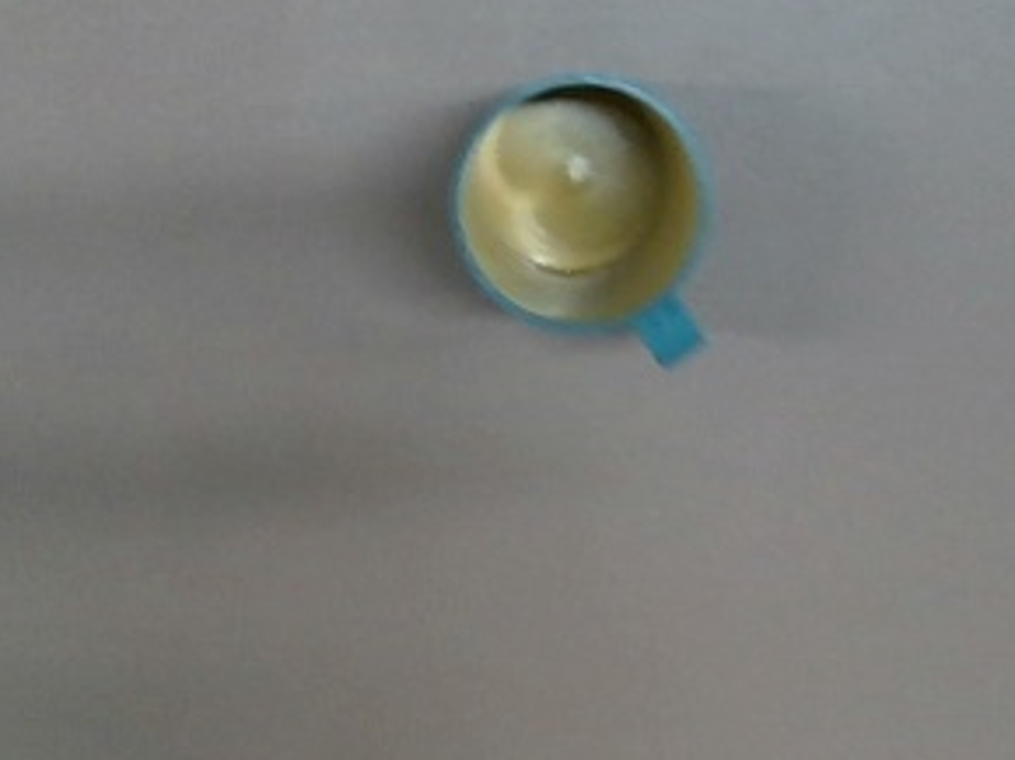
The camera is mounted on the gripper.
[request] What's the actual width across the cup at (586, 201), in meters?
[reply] Around 0.10m, I'd say.
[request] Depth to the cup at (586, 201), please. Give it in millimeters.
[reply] It's 530mm away.
